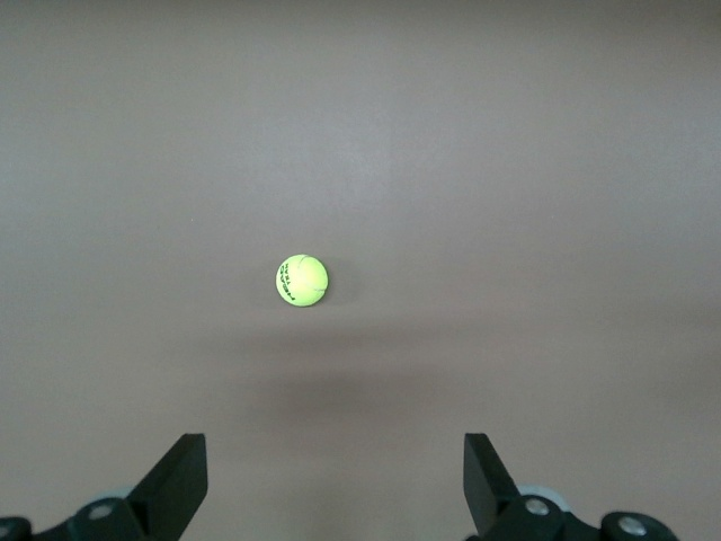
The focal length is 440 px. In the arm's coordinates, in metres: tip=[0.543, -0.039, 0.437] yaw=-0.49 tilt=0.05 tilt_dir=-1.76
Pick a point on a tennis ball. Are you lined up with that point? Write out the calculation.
Tennis ball: pixel (301, 278)
Going straight down, the gripper lands at: (352, 277)
Offset right in the image: about -0.063 m
Offset up in the image: about 0.007 m
Image right, in the arm's axes = (cos(yaw), sin(yaw)) = (cos(-0.49), sin(-0.49)) = (0.882, -0.471)
Image up, in the arm's axes = (-sin(yaw), cos(yaw)) = (0.471, 0.882)
Move = offset right * image right + offset up * image up = -0.063 * (0.882, -0.471) + 0.007 * (0.471, 0.882) = (-0.052, 0.036) m
Goal = tip + move = (0.543, -0.039) + (-0.052, 0.036) = (0.491, -0.003) m
Distance to move = sqrt((-0.052)^2 + 0.036^2) = 0.063 m
Lined up (within 0.02 m)? 0.063 >= 0.02, so no
